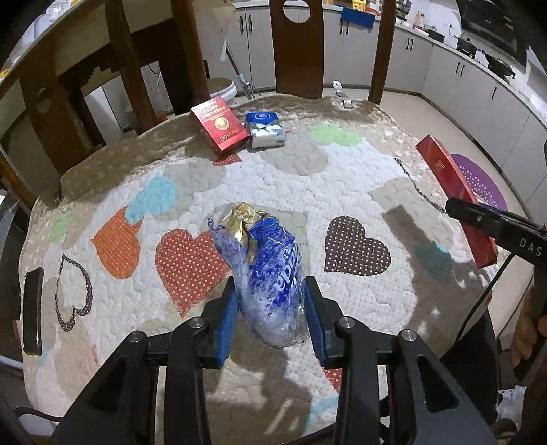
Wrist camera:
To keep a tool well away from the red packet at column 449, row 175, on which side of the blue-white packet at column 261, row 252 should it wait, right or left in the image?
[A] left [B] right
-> [A] left
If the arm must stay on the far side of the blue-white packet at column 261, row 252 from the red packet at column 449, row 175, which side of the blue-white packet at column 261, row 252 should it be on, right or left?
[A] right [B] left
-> [B] left
